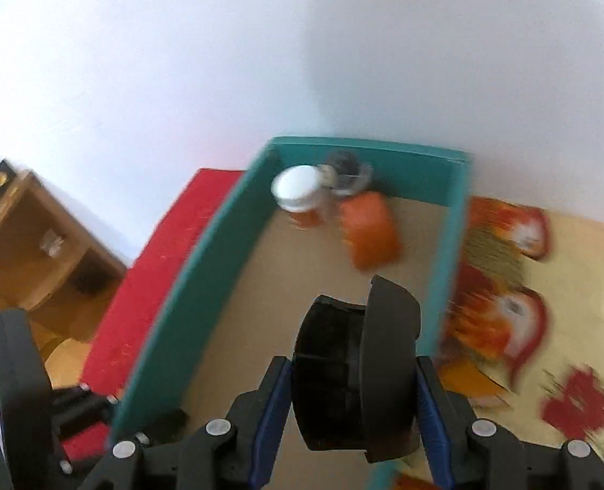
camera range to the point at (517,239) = 227 millimetres.
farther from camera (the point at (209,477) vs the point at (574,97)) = The point at (574,97).
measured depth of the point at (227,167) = 390 millimetres.
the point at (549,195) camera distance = 221 millimetres.
